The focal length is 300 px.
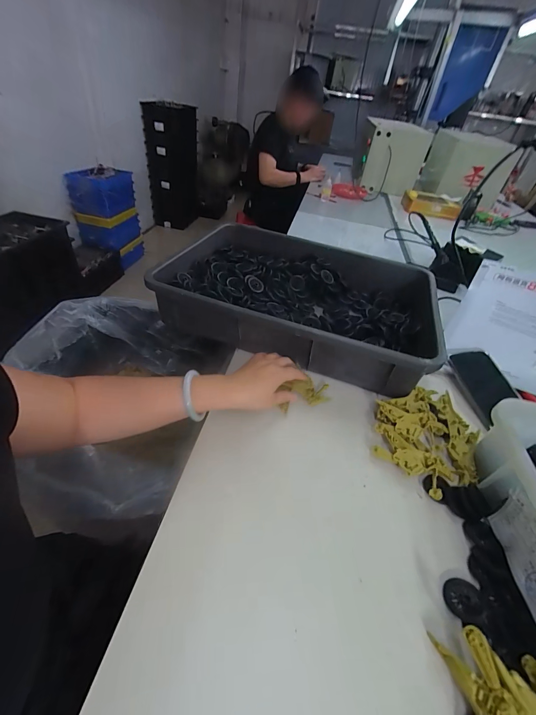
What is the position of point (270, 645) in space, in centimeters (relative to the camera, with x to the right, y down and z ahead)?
(0.3, 28.1, 29.2)

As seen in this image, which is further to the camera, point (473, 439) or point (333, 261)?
point (333, 261)

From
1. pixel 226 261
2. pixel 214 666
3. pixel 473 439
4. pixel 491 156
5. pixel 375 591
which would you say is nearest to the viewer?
pixel 214 666

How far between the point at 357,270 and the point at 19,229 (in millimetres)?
1552

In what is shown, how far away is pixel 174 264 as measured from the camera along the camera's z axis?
1.969ft

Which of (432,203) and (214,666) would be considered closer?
(214,666)

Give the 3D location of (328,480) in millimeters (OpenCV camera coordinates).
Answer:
(80, 161, 393)

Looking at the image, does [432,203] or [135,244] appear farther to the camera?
[135,244]

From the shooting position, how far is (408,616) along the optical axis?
0.980ft

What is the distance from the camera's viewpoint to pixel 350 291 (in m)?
0.691

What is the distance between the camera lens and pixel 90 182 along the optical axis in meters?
1.754

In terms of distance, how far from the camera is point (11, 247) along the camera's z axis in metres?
1.287

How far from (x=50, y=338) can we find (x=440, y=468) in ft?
2.535

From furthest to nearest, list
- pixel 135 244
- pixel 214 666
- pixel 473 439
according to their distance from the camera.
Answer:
pixel 135 244 > pixel 473 439 > pixel 214 666

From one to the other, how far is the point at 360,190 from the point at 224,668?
5.460 ft

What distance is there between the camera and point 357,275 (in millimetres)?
719

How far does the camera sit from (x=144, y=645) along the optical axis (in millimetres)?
285

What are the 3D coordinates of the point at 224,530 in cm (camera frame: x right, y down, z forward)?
(-5.2, 20.8, 36.1)

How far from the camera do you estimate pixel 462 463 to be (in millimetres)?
413

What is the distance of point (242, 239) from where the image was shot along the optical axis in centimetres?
74.3

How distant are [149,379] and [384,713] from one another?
39.3 centimetres

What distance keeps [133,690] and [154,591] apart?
70 mm

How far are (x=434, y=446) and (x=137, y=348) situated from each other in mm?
673
